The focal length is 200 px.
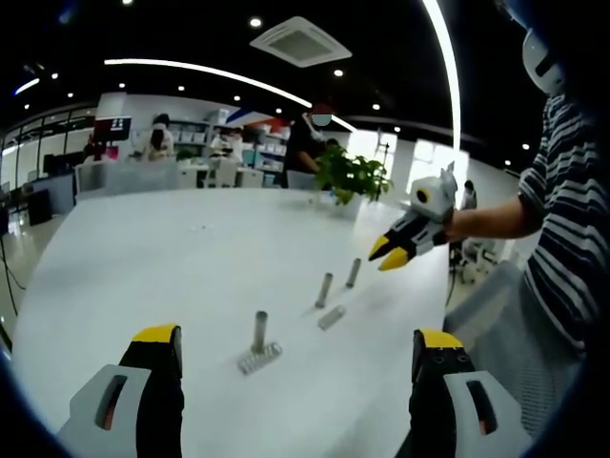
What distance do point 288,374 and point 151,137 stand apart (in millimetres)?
2534

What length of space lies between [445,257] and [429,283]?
0.351 m

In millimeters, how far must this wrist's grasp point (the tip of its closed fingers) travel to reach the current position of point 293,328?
149

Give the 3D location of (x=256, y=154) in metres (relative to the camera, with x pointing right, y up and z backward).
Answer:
(-0.991, 1.826, -4.106)

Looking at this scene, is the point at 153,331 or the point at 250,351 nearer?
the point at 153,331

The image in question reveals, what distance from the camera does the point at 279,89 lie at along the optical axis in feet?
12.027

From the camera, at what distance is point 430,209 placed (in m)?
0.276

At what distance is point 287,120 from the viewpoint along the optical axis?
5.205 m

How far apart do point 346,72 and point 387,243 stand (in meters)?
3.927

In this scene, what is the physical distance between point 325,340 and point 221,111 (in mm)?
5469

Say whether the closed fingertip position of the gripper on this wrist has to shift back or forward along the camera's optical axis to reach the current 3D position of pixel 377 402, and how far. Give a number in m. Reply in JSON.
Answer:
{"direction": "forward", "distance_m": 0.034}

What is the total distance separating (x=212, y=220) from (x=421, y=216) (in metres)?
0.563

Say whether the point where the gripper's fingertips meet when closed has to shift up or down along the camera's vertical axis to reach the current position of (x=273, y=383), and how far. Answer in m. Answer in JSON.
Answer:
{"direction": "down", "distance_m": 0.090}

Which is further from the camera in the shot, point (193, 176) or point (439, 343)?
point (193, 176)

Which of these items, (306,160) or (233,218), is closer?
(233,218)

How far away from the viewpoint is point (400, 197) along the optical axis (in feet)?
14.429

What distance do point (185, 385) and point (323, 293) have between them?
0.225 metres

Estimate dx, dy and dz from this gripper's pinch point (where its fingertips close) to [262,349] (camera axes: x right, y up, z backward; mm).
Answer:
(-48, -70, -87)

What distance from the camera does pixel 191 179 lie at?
2479 mm

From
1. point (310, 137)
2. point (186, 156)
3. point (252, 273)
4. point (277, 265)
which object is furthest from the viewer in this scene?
point (186, 156)

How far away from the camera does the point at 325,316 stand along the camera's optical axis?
0.918 ft

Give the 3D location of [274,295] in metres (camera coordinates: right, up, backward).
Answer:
(-0.044, -0.093, -0.310)

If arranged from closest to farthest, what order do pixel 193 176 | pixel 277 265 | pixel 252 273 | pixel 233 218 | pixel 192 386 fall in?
pixel 192 386
pixel 252 273
pixel 277 265
pixel 233 218
pixel 193 176

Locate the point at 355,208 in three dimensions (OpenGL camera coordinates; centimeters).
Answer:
(25.1, 13.3, -91.0)

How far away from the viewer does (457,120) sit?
2.196m

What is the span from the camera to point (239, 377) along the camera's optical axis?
0.163 m

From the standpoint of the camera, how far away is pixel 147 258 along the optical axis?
314 mm
